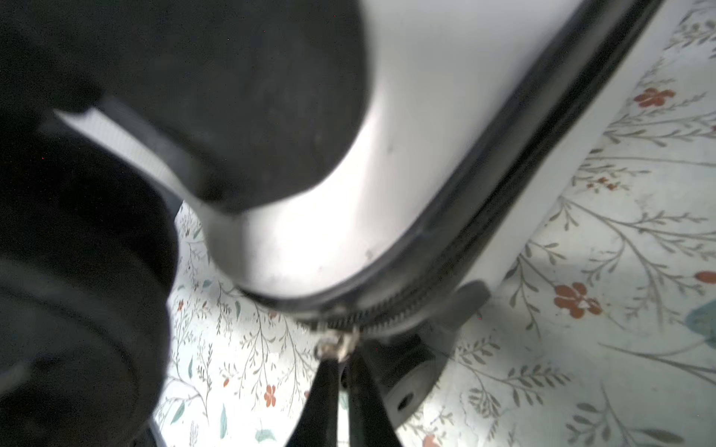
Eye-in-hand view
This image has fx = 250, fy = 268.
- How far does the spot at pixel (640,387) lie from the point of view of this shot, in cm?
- 11.4 centimeters
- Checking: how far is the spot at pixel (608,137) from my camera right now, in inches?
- 6.2 inches
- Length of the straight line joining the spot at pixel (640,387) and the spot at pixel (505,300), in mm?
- 59 millimeters
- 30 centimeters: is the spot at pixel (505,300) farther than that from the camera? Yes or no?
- no
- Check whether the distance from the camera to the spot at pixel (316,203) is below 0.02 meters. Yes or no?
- no
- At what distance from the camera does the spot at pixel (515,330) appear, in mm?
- 149 millimeters
